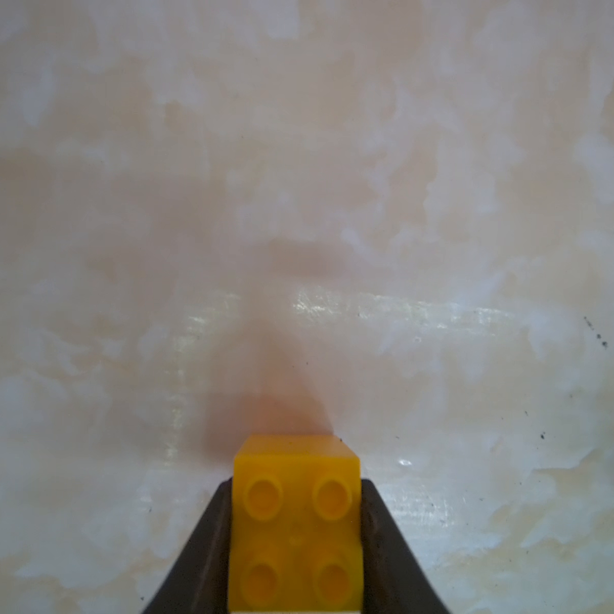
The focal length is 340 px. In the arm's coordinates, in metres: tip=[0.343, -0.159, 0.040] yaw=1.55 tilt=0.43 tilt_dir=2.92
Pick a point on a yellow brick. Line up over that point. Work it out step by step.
Yellow brick: at (296, 551)
Where the gripper would land: (295, 494)
Gap right in the image ≈ -0.002 m
Gap up in the image ≈ -0.002 m
Image right, in the arm's axes = (cos(yaw), sin(yaw)) = (cos(1.55), sin(1.55)) = (0.021, 1.000)
Image up, in the arm's axes = (-sin(yaw), cos(yaw)) = (-1.000, 0.021)
Move = gap right × image right + gap up × image up = -0.002 × (0.021, 1.000) + (-0.002) × (-1.000, 0.021) = (0.002, -0.002) m
Goal = tip + move = (0.343, -0.159) + (0.002, -0.002) = (0.345, -0.161) m
Distance to move = √(0.002² + (-0.002)²) = 0.003 m
Already lined up (within 0.02 m)? 0.003 < 0.02, so yes
